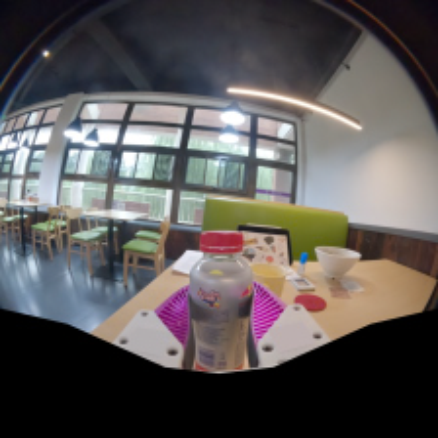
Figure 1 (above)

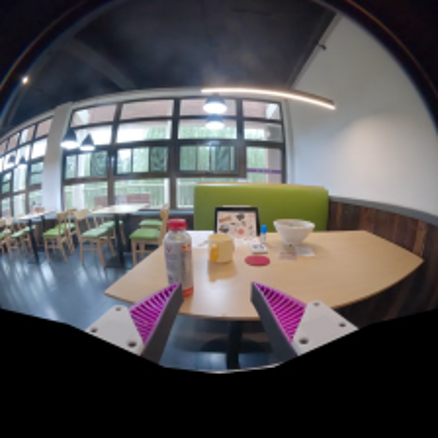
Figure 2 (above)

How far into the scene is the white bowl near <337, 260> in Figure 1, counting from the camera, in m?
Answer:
0.44
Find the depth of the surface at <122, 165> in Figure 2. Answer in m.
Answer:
2.95
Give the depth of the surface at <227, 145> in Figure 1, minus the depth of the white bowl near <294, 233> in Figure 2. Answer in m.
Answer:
2.34
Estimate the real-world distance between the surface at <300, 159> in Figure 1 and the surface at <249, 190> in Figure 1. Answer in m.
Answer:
1.16
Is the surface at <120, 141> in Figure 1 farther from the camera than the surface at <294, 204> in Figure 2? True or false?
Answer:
true
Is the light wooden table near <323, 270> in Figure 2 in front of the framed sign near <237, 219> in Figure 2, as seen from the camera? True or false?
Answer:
true
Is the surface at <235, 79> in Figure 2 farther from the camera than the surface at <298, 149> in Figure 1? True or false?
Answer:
false
